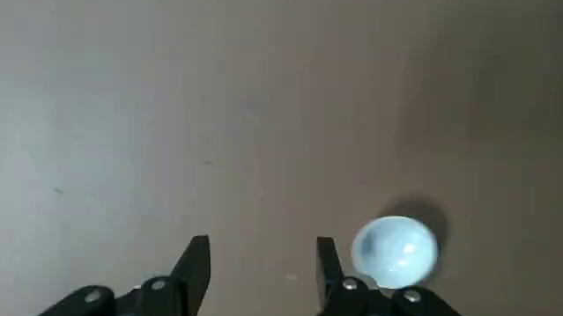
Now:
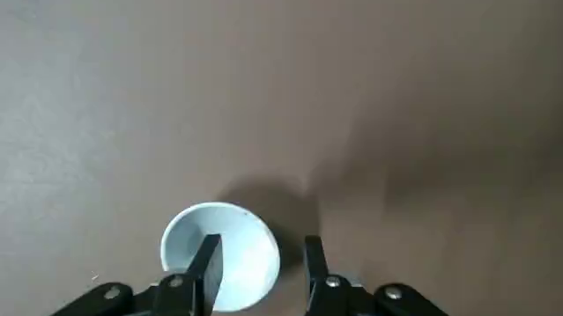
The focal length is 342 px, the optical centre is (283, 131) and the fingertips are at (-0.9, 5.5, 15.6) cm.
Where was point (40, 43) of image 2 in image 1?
[256, 125]
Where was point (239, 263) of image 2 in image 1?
[408, 254]
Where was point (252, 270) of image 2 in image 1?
[418, 258]
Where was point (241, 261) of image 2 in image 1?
[407, 254]
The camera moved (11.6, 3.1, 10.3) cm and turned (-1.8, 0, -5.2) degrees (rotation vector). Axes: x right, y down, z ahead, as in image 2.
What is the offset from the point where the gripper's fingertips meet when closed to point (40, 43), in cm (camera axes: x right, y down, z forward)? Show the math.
Same point in image 1: (256, 125)
Lens distortion: small
Without the rotation = (256, 125) rotated by (1.8, 0, 5.2) degrees = (257, 112)
Shift in x = 257 - 40 = 217 px
Pixels from centre = 257 - 283 = -26 px
Depth = (focal length * move right - pixels from centre * move ahead) / shift = (342 * 11.6 - (-26) * 10.3) / 217 = (3967.2 - (-267.8)) / 217 = 4235 / 217 = 19.5 cm
Right of the camera: about -14.0 cm
Down from the camera: about -5.1 cm
Offset = (right, down, depth) - fingertips = (-14.0, -5.1, 19.5) - (-0.9, 5.5, 15.6) = (-13.1, -10.6, 3.9) cm
Would closing now pinch that exact spot? no
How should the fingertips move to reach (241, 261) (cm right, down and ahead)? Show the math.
Same point in image 1: (407, 254)
Lens distortion: small
Without the rotation = (407, 254) rotated by (1.8, 0, 5.2) degrees = (395, 253)
Shift in x = 395 - 241 = 154 px
Pixels from centre = 395 - 283 = 112 px
Depth = (focal length * move right - pixels from centre * move ahead) / shift = (342 * 11.6 - 112 * 10.3) / 154 = (3967.2 - 1153.6) / 154 = 2813.6 / 154 = 18.3 cm
Right of the camera = (x - centre x) * depth / focal length = (241 - 283) * 18.3 / 342 = -2.2 cm
Down from the camera = (y - centre y) * depth / focal length = (261 - 131) * 18.3 / 342 = 7.0 cm
Offset = (right, down, depth) - fingertips = (-2.2, 7.0, 18.3) - (-0.9, 5.5, 15.6) = (-1.3, 1.5, 2.7) cm
Would closing now pinch that exact spot? no
